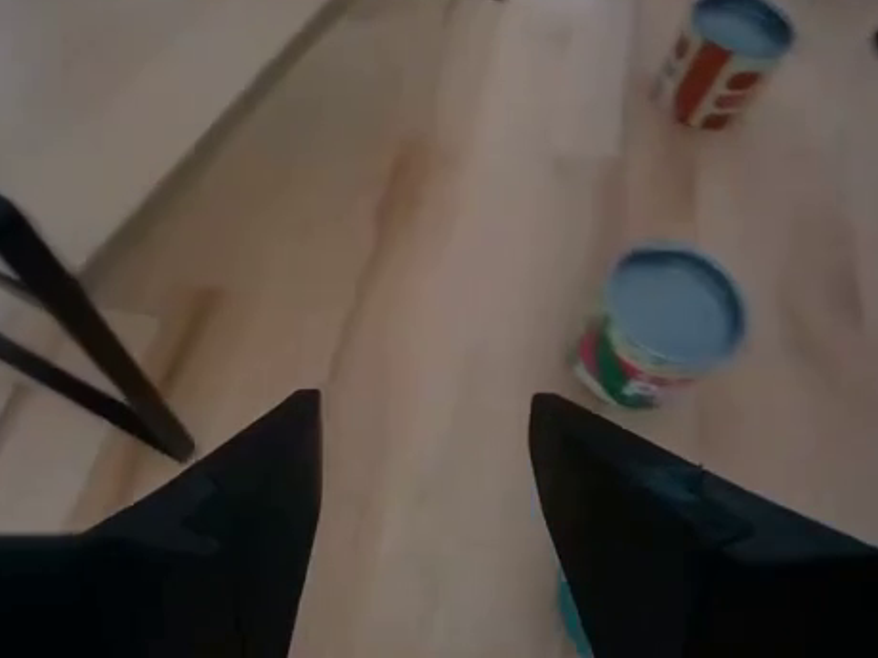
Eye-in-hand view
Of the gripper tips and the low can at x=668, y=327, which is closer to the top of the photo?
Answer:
The low can at x=668, y=327 is nearer the top of the photo than the gripper tips.
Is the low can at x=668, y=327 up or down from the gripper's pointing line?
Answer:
Go down.
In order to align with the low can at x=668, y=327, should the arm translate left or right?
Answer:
The answer is right.
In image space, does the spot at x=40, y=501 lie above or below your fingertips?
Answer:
The spot at x=40, y=501 appears below the fingertips in the camera image.
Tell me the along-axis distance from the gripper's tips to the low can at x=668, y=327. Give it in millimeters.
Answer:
Still 163mm.
